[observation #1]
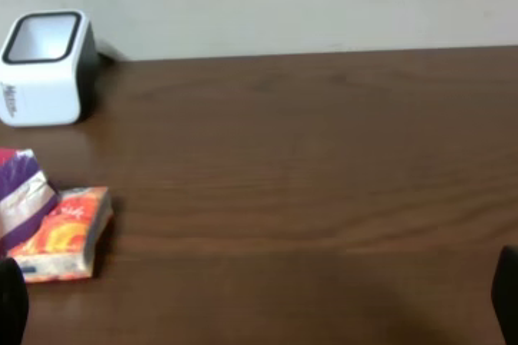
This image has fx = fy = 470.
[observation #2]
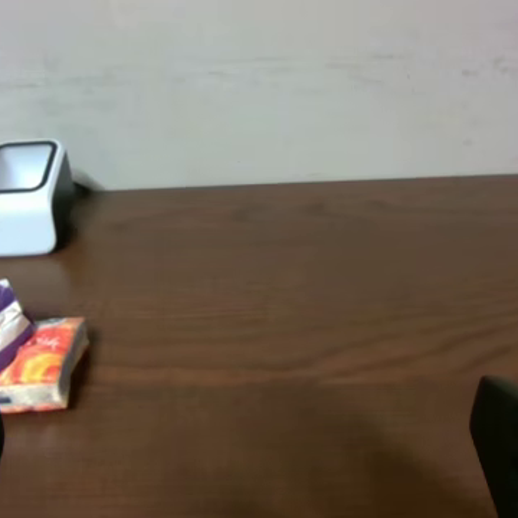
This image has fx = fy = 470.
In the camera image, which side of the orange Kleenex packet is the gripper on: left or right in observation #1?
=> right
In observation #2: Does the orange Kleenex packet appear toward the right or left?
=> left
